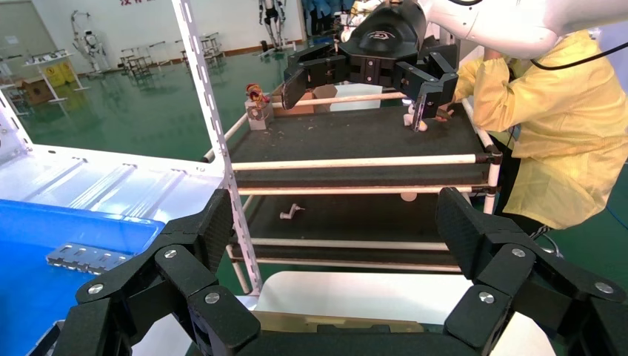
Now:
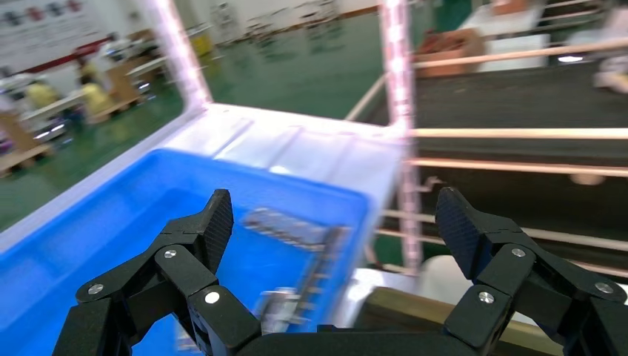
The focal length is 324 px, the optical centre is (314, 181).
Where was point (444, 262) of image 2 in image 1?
[281, 277]
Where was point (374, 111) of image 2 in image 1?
[234, 148]
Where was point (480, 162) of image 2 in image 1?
[321, 188]
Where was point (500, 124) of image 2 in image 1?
[338, 155]
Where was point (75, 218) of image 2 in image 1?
out of view
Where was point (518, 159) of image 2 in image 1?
[348, 184]
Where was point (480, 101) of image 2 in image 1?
[325, 137]
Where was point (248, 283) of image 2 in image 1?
[39, 317]
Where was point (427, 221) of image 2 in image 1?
[292, 245]
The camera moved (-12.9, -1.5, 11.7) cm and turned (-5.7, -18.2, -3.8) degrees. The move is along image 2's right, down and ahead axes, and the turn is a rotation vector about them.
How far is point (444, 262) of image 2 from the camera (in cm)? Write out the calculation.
Same point in image 1: (281, 277)
Lens distortion: small
Without the rotation = (281, 277) rotated by (5.7, 18.2, 3.8) degrees = (379, 245)
Parallax in x = 379 - 444 = -65 px
Pixels from centre = 379 - 314 = 65 px
Depth = (focal length * move right - pixels from centre * move ahead) / parallax = (324 * (-12.9) - 65 * 11.7) / (-65) = (-4179.6 - 760.5) / (-65) = -4940.1 / (-65) = 76.0 cm
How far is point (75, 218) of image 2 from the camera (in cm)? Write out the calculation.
Same point in image 1: out of view, so can't triangulate
Depth: about 40.3 cm
